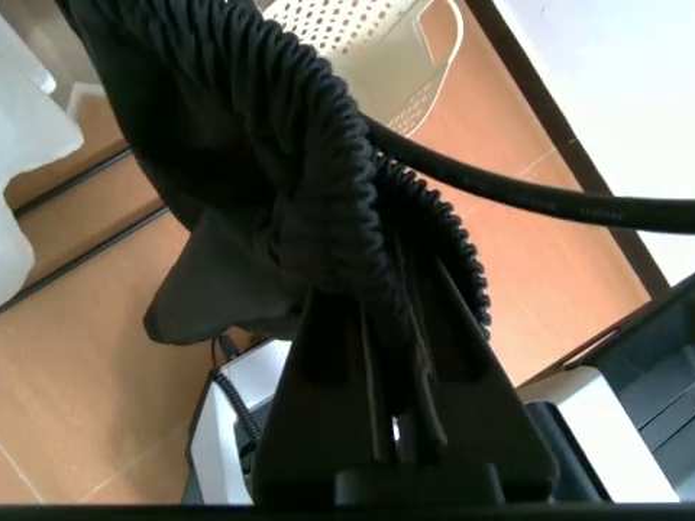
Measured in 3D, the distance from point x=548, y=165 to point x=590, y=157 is 11.6 centimeters.
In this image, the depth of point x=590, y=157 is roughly 140.7 centimeters.
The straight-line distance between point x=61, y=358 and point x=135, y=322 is 17.4 centimeters.
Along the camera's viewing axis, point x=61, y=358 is 105.4 centimeters out.
